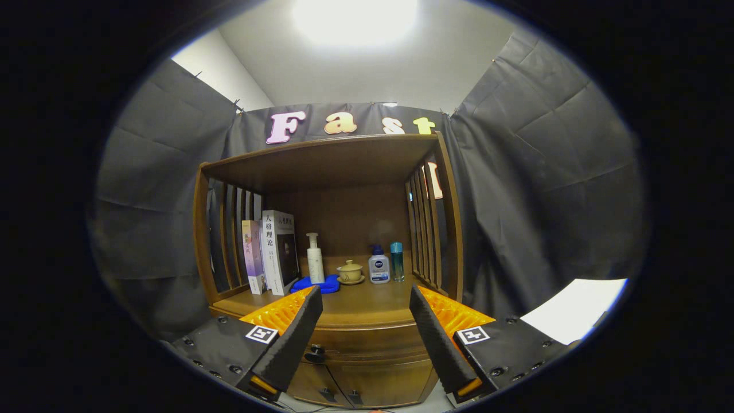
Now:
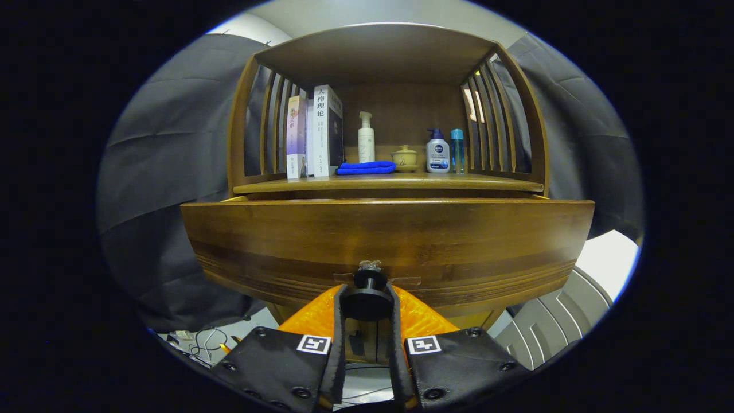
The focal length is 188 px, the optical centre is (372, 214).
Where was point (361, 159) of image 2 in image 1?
[311, 277]
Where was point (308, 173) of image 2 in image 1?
[268, 288]
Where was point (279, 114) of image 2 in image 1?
[236, 230]
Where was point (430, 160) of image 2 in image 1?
[371, 275]
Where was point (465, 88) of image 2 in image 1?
[408, 188]
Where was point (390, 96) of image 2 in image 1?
[337, 203]
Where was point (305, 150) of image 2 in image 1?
[263, 271]
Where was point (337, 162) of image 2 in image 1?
[292, 277]
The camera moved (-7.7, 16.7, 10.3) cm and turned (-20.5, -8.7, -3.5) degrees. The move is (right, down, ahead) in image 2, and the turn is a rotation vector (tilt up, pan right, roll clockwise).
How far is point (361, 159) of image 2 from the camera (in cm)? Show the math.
Match in image 1: (311, 277)
Lens distortion: too large to triangulate
Estimated depth ≈ 46.5 cm
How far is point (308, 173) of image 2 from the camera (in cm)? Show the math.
Match in image 1: (268, 288)
Lens distortion: too large to triangulate
Estimated depth ≈ 43.9 cm
